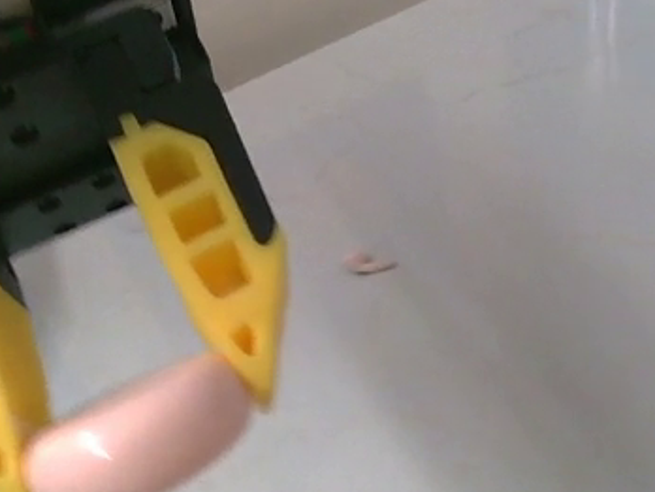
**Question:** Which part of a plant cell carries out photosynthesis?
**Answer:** The chloroplast

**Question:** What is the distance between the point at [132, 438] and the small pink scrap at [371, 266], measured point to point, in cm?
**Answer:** 36.3 centimetres

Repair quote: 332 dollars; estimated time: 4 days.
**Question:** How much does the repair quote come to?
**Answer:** The repair quote comes to 332 dollars.

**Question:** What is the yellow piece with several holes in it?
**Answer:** It's one of the fingertips of your gripper.

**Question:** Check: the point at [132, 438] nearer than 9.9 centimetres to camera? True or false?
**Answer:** false

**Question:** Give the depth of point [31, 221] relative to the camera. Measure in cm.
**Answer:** 19.0 centimetres

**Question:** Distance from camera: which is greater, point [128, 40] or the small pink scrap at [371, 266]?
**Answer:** the small pink scrap at [371, 266]

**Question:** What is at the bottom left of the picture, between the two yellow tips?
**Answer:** It's a smooth, shiny, rounded pink object.

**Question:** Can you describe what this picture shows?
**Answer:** A gripper with yellow fingertips holds a smooth, rounded pink object above a pale surface, with a small pinkish scrap lying on it.

